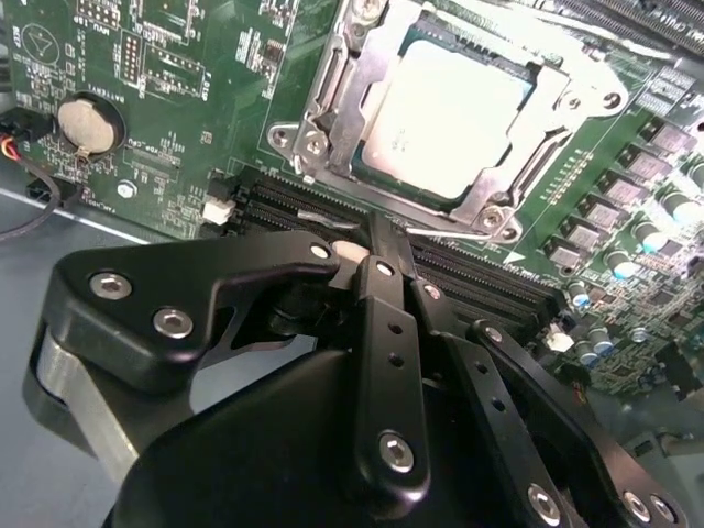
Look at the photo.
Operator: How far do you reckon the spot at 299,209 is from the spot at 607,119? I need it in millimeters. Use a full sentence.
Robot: A string stretched from the spot at 299,209 to the spot at 607,119 would measure 112 millimetres.
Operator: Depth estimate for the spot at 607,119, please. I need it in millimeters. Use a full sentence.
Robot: The camera sees the spot at 607,119 at a depth of 143 millimetres.
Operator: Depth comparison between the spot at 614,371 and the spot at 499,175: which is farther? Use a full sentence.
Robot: Between the spot at 614,371 and the spot at 499,175, the greater distance from the camera belongs to the spot at 614,371.
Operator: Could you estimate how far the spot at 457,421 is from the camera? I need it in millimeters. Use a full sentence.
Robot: From the viewpoint of this photo, the spot at 457,421 is 85 millimetres away.
